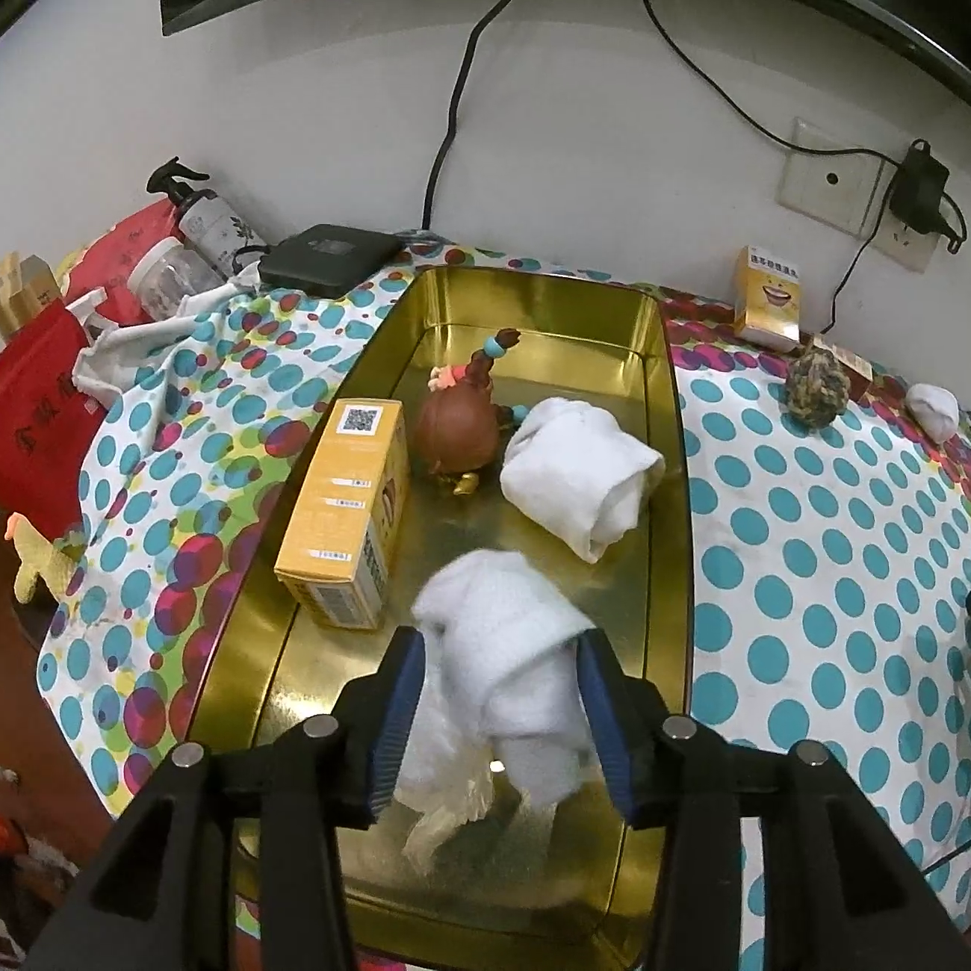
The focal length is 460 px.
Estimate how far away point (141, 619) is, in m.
0.18
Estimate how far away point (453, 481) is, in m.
0.22
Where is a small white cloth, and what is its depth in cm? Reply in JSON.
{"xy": [574, 473], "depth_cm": 17.2}
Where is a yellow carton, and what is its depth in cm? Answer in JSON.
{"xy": [338, 544], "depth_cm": 14.9}
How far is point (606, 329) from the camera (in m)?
0.28
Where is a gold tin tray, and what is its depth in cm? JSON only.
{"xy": [574, 904], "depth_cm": 12.5}
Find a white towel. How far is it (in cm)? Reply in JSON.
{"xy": [500, 692], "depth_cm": 10.8}
